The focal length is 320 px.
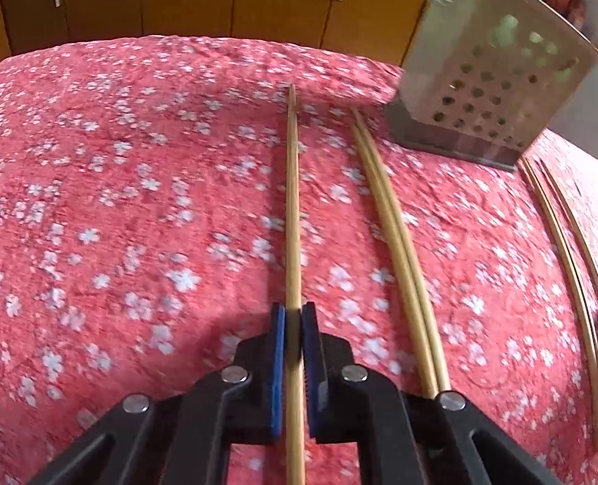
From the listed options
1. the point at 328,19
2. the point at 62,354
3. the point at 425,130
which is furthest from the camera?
the point at 328,19

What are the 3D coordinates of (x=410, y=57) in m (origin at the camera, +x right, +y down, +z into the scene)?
(0.081, -0.132, 0.189)

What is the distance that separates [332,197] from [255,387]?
0.385ft

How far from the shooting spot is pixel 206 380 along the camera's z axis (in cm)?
7.4

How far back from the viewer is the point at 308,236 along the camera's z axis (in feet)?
0.506

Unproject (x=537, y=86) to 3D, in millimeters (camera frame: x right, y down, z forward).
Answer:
(168, -108, 155)

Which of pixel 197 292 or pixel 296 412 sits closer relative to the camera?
pixel 296 412

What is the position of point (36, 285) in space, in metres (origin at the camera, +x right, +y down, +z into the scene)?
(-0.124, 0.021, 0.111)

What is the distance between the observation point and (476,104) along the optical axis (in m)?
0.178

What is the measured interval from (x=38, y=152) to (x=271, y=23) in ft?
3.955

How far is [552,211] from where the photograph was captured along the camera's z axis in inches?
8.22

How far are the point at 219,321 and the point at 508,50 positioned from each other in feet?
0.721

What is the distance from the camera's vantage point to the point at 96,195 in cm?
14.4

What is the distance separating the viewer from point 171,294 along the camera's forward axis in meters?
0.125

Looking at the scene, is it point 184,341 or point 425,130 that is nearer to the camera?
point 184,341

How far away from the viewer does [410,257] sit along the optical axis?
0.154 meters

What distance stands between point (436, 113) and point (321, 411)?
198mm

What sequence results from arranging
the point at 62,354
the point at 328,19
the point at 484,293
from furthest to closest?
1. the point at 328,19
2. the point at 484,293
3. the point at 62,354

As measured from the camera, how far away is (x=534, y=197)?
0.222m

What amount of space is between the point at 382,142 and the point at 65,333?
8.64 inches

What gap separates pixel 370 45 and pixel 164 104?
4.172 feet

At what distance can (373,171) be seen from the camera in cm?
18.3
